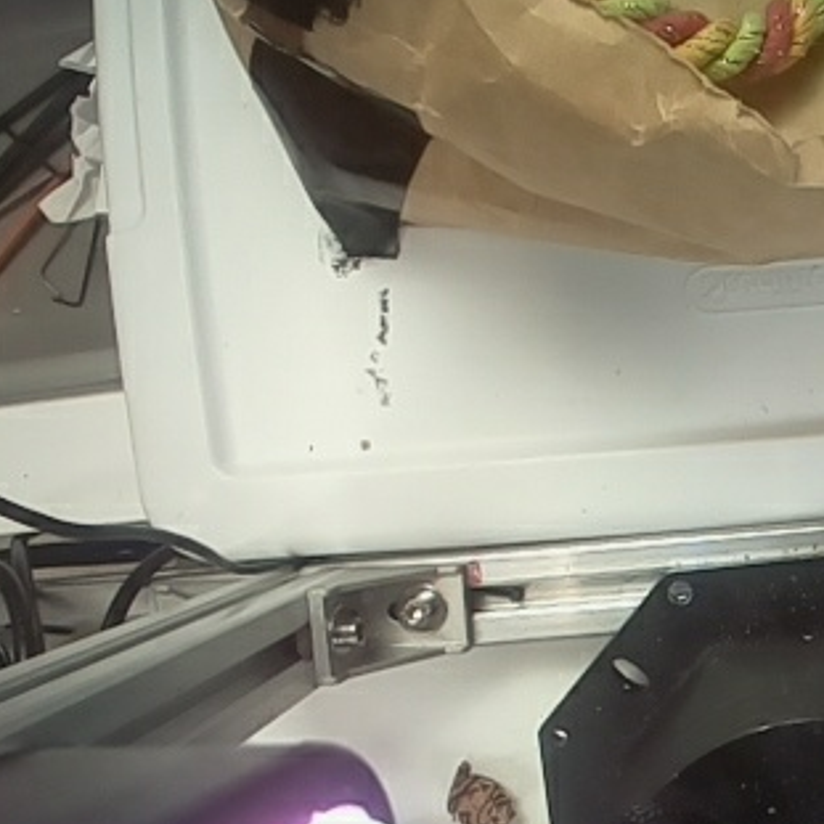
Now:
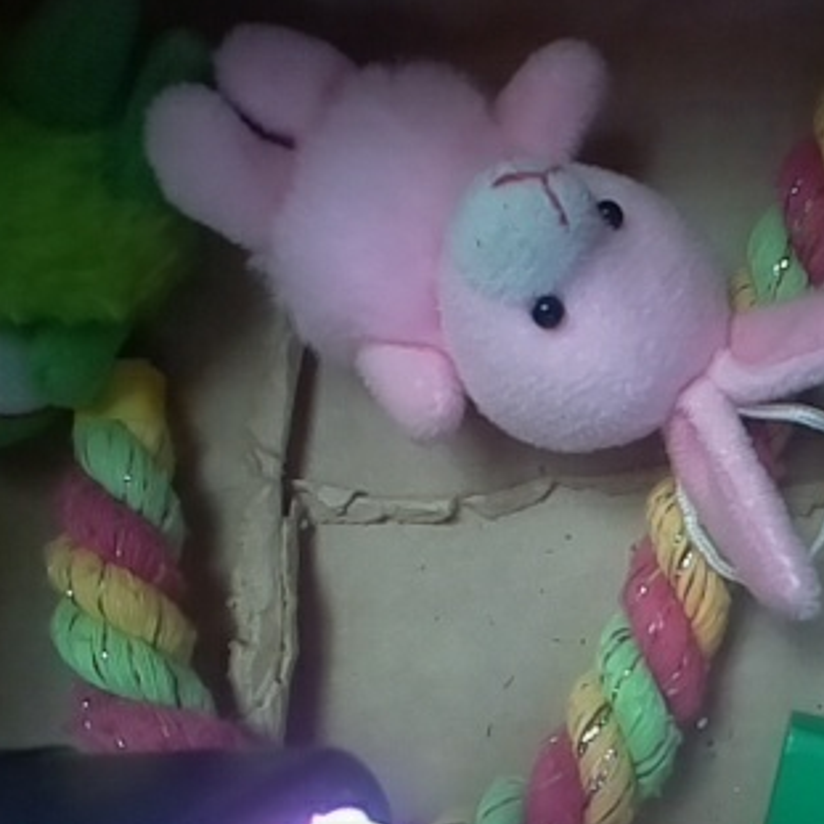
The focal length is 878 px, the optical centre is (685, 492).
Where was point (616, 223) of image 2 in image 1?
out of view
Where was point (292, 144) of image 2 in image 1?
out of view
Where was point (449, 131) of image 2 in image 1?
out of view
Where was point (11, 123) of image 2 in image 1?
out of view
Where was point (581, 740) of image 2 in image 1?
out of view
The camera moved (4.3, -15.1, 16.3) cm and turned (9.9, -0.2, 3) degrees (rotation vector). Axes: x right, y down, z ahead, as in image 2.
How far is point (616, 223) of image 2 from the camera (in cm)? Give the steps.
In image 1: out of view, so can't triangulate
Depth ≈ 12.2 cm
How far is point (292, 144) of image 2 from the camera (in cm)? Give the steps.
In image 1: out of view, so can't triangulate
Depth ≈ 13.2 cm
